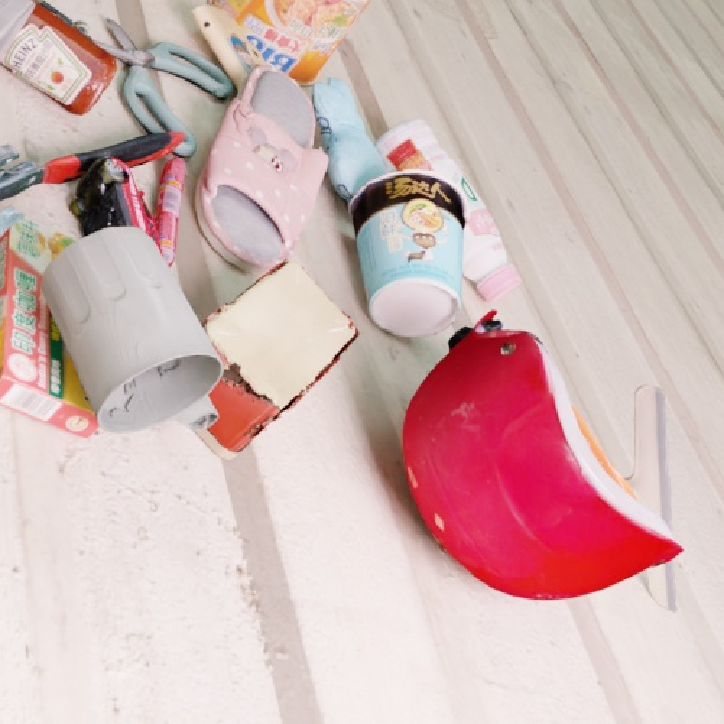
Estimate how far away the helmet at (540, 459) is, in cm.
98.8
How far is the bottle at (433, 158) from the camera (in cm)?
132.6
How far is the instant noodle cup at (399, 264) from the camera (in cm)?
117.0
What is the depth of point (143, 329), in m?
0.801
